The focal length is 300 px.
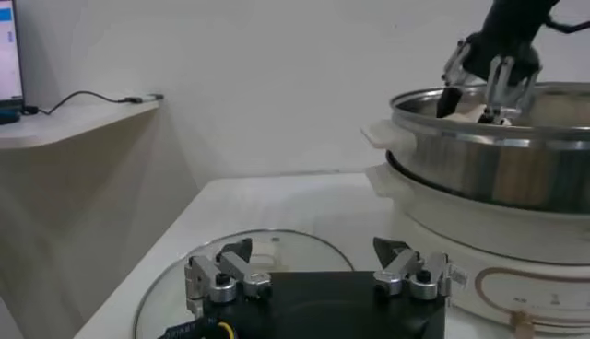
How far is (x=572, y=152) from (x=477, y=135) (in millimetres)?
65

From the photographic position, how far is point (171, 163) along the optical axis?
0.78 m

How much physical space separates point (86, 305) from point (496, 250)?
3.788 feet

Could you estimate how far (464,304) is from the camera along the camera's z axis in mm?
326

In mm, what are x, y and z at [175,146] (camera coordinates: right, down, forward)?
(-308, -66, 760)

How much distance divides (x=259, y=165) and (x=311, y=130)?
157mm

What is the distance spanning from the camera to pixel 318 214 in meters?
0.58

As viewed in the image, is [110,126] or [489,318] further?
[110,126]

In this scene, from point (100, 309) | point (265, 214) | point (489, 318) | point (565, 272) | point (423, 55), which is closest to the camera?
point (565, 272)

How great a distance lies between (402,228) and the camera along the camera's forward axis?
1.281ft

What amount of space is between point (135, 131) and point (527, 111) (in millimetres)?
807

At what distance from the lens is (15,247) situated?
2.948 feet

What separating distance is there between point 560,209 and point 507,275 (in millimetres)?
83

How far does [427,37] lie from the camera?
24.91 inches

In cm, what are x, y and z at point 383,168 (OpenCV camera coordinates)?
(11.2, -0.6, 39.5)

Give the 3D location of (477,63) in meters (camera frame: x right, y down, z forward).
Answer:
(0.196, -0.119, 0.327)

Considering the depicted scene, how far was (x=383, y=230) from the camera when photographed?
0.51 m

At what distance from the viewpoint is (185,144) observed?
757 mm

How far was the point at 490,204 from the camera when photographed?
270 mm

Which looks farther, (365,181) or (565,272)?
(365,181)

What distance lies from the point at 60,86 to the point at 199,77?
353 mm

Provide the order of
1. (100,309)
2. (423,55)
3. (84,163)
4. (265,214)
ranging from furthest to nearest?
(84,163) → (423,55) → (265,214) → (100,309)

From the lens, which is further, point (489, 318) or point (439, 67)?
point (439, 67)
